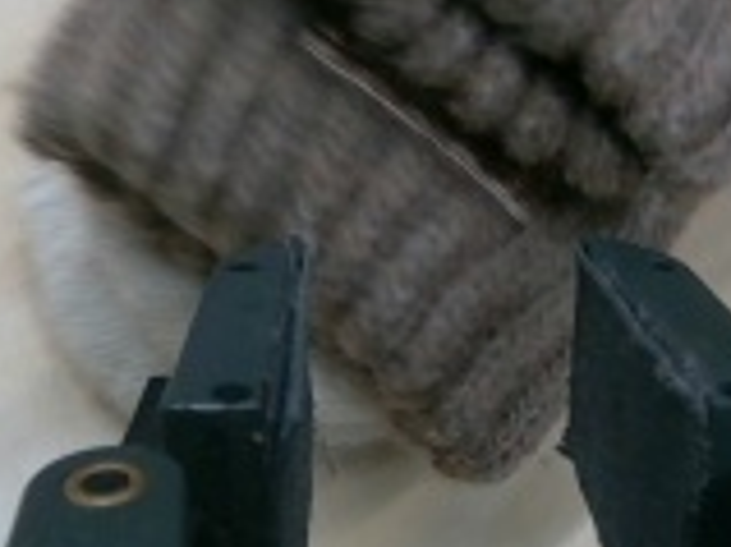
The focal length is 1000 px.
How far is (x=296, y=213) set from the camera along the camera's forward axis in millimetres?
131

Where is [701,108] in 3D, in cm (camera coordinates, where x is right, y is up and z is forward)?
(4.3, 2.1, 12.7)

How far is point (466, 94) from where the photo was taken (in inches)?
5.02

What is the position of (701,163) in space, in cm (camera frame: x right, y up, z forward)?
(4.4, 1.5, 13.2)

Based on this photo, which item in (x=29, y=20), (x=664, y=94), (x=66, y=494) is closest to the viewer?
(x=66, y=494)

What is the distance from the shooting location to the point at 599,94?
0.416 ft

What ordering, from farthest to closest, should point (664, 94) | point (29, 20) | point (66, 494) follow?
point (29, 20), point (664, 94), point (66, 494)

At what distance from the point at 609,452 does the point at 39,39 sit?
0.500 ft

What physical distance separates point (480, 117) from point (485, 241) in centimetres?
1.7

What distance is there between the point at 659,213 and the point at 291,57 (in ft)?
0.18

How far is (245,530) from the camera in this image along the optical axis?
0.246 ft

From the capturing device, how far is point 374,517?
0.15 metres

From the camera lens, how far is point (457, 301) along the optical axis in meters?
0.13

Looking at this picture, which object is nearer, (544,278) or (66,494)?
(66,494)

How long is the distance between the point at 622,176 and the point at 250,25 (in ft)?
0.17

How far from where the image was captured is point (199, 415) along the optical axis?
7.3cm

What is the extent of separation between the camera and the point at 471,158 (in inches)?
5.25

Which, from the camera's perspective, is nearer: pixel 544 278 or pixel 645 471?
pixel 645 471

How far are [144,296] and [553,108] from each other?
0.07 m

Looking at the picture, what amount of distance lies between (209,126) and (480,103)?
0.04 meters

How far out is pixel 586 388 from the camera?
0.10 metres

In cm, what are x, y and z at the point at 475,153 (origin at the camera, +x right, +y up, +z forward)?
(1.5, 1.6, 13.4)
